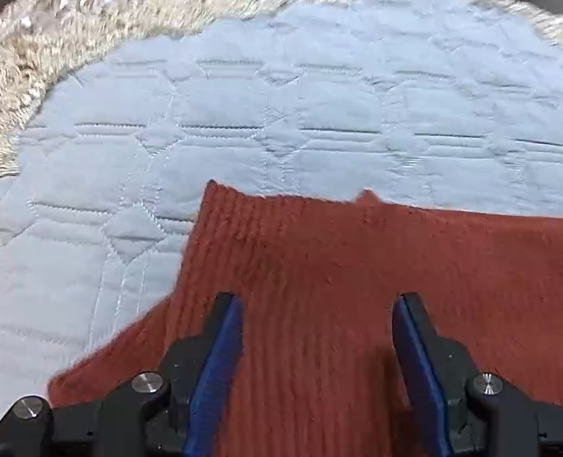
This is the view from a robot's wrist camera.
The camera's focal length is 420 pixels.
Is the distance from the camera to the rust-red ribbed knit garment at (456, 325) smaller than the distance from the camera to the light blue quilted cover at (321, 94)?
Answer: Yes
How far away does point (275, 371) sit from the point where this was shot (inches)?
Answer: The depth is 4.8 in.
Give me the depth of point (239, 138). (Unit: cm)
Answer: 20.5 cm or so.
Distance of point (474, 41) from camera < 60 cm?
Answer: Yes
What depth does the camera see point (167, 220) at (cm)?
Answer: The depth is 17.4 cm.
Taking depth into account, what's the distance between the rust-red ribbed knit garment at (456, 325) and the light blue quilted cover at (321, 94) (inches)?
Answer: Best guess: 5.9 in.
